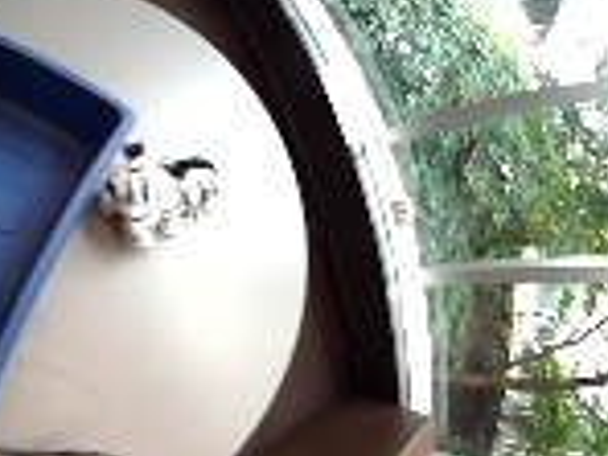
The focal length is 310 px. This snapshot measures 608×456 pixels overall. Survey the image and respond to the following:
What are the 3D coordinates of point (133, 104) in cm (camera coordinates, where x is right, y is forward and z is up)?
(-22.7, 40.5, 19.4)

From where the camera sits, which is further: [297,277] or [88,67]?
[297,277]

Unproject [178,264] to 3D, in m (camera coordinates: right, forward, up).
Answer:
(-0.167, 0.398, -0.047)

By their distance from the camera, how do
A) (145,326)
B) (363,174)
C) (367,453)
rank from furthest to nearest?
(363,174) > (367,453) > (145,326)

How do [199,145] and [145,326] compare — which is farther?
[199,145]

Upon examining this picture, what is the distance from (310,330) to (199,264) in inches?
33.46

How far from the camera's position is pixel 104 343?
0.293 metres

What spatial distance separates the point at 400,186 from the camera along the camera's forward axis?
1.360 meters

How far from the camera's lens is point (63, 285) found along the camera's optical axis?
0.904 feet

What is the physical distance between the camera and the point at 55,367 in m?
0.239

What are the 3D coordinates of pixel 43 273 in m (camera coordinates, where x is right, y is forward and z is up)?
(-0.216, 0.198, -0.028)

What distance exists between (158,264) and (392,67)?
4.348ft

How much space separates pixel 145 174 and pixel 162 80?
0.235 m

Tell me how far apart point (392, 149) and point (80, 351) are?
1380mm

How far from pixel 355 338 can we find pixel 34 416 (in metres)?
1.284

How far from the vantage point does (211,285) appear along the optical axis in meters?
0.431

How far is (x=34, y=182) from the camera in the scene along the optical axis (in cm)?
27.4

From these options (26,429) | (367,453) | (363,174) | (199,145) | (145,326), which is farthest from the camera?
(363,174)

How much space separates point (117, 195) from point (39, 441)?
308 mm

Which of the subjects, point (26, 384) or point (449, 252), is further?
point (449, 252)

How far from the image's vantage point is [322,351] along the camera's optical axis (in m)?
1.209

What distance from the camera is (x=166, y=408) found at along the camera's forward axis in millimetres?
328

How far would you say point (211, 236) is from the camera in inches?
17.74
